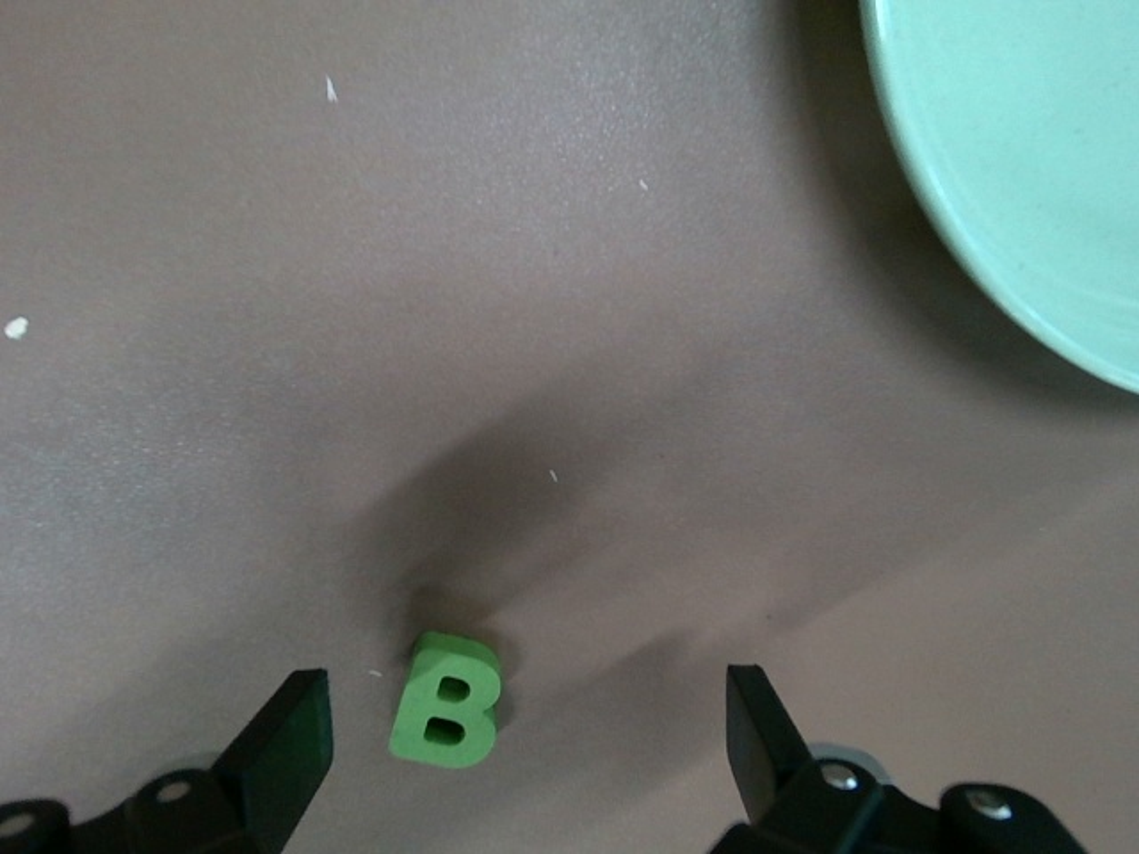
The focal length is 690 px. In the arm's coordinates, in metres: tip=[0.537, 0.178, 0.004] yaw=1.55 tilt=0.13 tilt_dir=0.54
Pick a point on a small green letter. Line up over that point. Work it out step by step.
Small green letter: pixel (445, 728)
Going straight down, the gripper lands at: (527, 662)
Gap right in the picture: about -0.021 m
Gap up in the picture: about -0.015 m
Picture right, in the arm's axes = (cos(yaw), sin(yaw)) = (cos(1.55), sin(1.55)) = (0.021, 1.000)
Picture up, in the arm's axes = (-sin(yaw), cos(yaw)) = (-1.000, 0.021)
Move = gap right * picture right + gap up * picture up = -0.021 * (0.021, 1.000) + (-0.015) * (-1.000, 0.021) = (0.015, -0.021) m
Goal = tip + move = (0.537, 0.178) + (0.015, -0.021) = (0.552, 0.157) m
Distance to move = sqrt(0.015^2 + (-0.021)^2) = 0.026 m
Lined up already (within 0.02 m)? 0.026 >= 0.02, so no
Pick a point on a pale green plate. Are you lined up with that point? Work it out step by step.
Pale green plate: pixel (1009, 96)
Going straight down, the gripper lands at: (527, 662)
Gap right in the picture: about 0.104 m
Gap up in the picture: about 0.131 m
Picture right, in the arm's axes = (cos(yaw), sin(yaw)) = (cos(1.55), sin(1.55)) = (0.021, 1.000)
Picture up, in the arm's axes = (-sin(yaw), cos(yaw)) = (-1.000, 0.021)
Move = gap right * picture right + gap up * picture up = 0.104 * (0.021, 1.000) + 0.131 * (-1.000, 0.021) = (-0.129, 0.107) m
Goal = tip + move = (0.537, 0.178) + (-0.129, 0.107) = (0.408, 0.285) m
Distance to move = sqrt((-0.129)^2 + 0.107^2) = 0.168 m
Lined up (within 0.02 m)? 0.168 >= 0.02, so no
